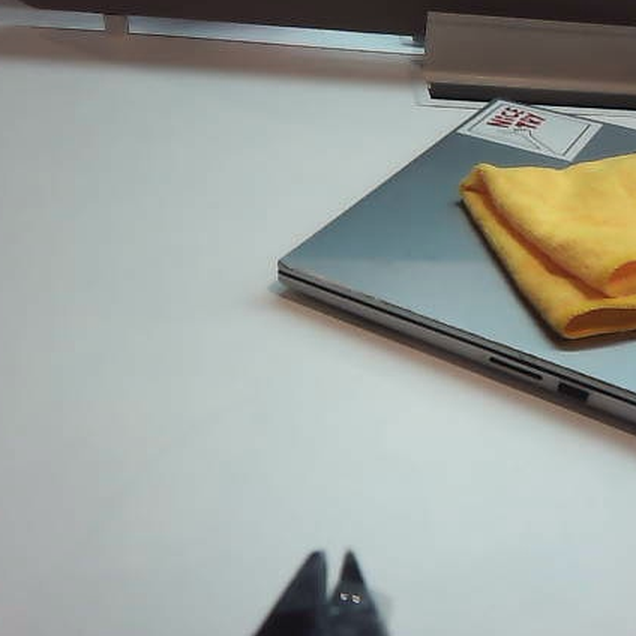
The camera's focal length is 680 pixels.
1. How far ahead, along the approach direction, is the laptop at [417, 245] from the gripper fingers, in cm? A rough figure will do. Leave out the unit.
28
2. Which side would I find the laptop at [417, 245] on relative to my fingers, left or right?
right
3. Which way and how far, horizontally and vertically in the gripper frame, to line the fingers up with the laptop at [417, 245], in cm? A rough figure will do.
right by 2, then down by 7
